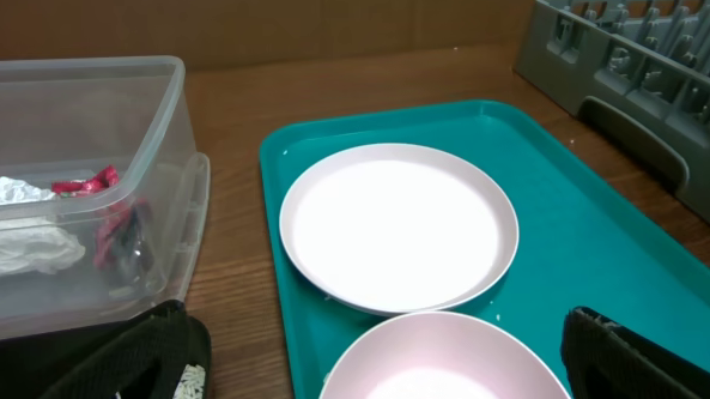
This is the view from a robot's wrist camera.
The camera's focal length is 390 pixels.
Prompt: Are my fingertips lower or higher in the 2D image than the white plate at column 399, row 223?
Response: Lower

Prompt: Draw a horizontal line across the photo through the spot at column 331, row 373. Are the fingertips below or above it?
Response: Above

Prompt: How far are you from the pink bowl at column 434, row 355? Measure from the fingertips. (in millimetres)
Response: 137 mm

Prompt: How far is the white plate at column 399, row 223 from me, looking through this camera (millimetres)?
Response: 323 mm

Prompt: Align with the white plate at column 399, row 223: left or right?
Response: Right

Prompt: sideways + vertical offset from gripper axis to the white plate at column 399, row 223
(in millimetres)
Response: Right by 18 mm, down by 99 mm

